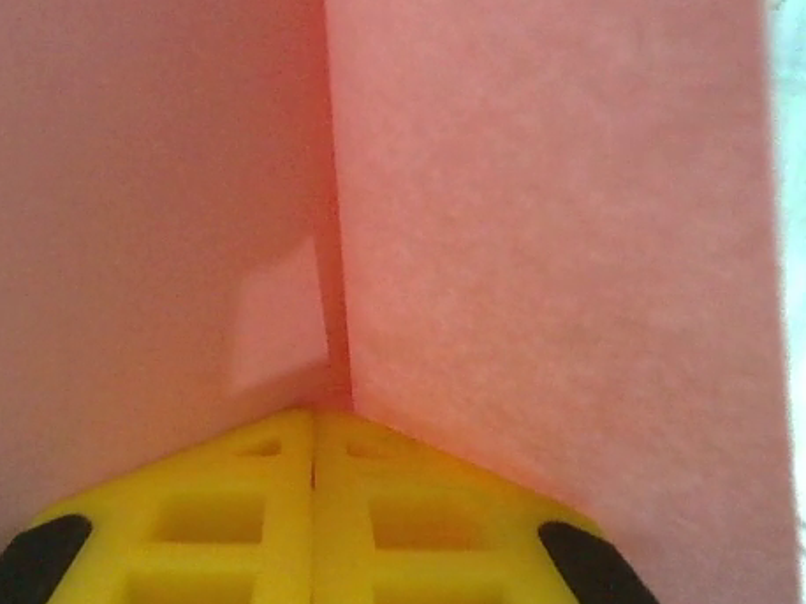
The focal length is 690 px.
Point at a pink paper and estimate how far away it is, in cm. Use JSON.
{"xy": [553, 122], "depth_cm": 5.8}
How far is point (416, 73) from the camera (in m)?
0.066
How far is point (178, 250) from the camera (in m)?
0.070
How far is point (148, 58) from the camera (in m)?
0.061
